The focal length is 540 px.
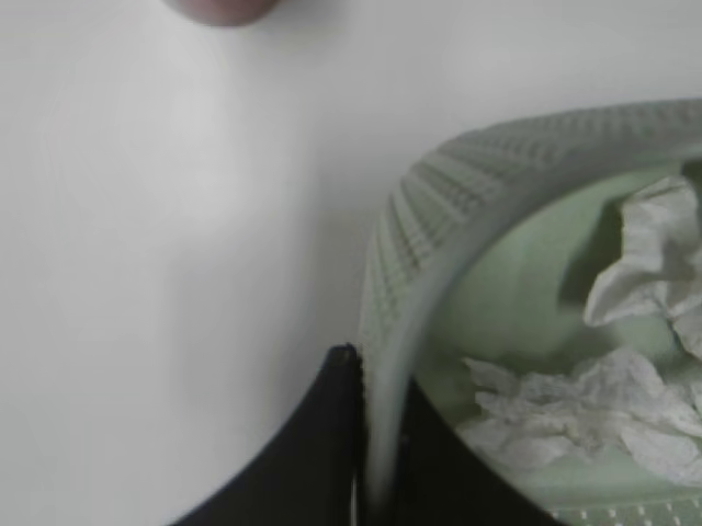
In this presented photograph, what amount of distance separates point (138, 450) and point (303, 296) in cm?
9.2

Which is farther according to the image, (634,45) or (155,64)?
(634,45)

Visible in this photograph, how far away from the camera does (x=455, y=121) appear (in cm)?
21.3

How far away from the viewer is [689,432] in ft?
0.643

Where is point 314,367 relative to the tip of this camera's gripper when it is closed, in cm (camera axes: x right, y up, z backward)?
(-1.8, -1.9, -10.4)

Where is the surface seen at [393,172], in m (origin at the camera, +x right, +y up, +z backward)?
(0.017, 0.029, -0.214)

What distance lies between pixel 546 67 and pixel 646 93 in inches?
1.74

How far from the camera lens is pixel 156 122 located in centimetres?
19.9

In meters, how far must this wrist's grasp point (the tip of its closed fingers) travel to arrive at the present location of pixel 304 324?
0.102

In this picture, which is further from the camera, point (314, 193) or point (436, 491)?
point (314, 193)

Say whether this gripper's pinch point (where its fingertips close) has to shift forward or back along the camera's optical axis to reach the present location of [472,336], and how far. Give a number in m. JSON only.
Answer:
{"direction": "forward", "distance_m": 0.076}

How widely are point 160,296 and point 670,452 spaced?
0.648ft

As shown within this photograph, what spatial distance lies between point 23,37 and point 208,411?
0.507ft

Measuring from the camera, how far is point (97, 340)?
0.211m

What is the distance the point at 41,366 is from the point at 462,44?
8.03 inches

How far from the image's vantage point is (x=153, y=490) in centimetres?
22.5

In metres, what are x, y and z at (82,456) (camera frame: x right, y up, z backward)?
(-0.107, -0.085, -0.218)

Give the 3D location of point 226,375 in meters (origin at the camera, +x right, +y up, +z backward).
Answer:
(-0.051, -0.053, -0.220)

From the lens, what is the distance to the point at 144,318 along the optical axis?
211mm

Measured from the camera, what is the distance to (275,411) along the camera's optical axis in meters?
0.226

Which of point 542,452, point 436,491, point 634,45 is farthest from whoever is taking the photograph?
point 634,45

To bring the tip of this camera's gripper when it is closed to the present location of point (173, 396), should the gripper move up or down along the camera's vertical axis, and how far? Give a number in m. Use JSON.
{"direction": "down", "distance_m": 0.029}

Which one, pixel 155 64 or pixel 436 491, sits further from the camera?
pixel 155 64

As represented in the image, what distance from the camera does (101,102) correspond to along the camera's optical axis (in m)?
0.196

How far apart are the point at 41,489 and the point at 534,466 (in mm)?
193

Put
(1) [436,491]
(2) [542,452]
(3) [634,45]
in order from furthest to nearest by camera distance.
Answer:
1. (3) [634,45]
2. (2) [542,452]
3. (1) [436,491]

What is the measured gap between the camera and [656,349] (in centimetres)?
20.1
